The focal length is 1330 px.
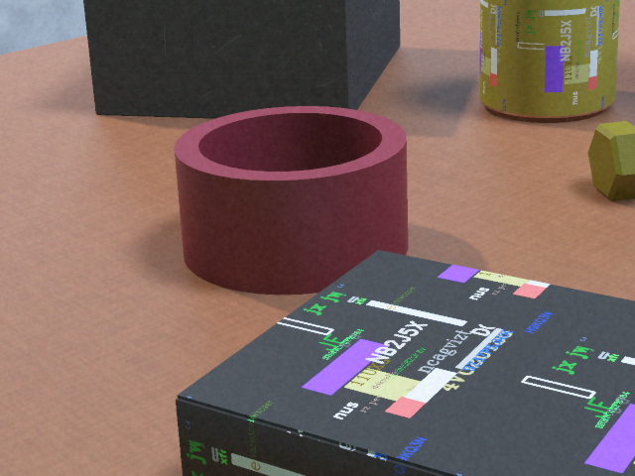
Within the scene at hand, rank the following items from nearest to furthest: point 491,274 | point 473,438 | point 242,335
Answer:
point 473,438 → point 491,274 → point 242,335

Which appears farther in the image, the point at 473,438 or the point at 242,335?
the point at 242,335

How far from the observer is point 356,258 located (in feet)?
1.723

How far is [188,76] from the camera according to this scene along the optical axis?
2.414 feet

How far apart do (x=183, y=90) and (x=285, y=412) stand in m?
0.397

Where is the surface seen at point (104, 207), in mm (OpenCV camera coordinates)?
(-99, -14, 621)

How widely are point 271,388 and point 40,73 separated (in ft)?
1.686

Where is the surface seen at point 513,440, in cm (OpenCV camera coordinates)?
(5.2, 5.4, 35.1)

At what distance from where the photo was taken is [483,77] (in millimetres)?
726

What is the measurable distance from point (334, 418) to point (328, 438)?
10 mm

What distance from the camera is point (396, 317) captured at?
1.384ft

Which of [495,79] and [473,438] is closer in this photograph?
[473,438]

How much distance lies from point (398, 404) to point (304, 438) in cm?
3.0

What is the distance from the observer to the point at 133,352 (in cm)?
48.3

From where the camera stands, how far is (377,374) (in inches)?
15.27

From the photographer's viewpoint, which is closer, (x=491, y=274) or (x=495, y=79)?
(x=491, y=274)

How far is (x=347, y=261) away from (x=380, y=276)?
7.2cm

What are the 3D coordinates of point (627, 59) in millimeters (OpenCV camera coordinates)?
(191, -110, 820)

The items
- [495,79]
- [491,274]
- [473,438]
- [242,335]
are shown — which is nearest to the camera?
[473,438]

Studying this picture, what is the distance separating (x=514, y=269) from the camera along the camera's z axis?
537mm

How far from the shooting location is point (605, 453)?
1.127 ft

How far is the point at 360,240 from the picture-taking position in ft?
1.717

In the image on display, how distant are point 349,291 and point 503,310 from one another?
5.2 centimetres
